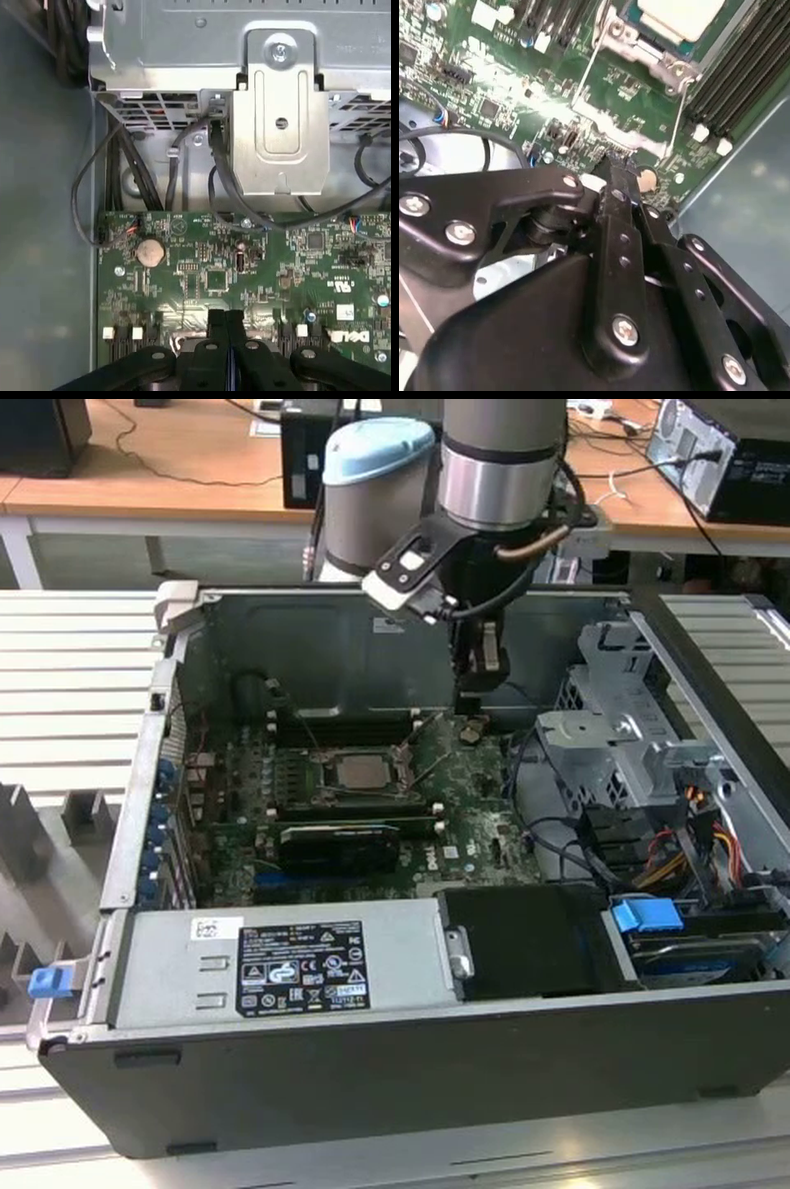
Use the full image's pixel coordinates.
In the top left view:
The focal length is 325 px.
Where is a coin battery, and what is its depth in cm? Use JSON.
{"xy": [150, 252], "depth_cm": 23.5}
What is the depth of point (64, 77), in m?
0.18
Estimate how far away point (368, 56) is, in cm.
16.3
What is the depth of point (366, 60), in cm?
16.3
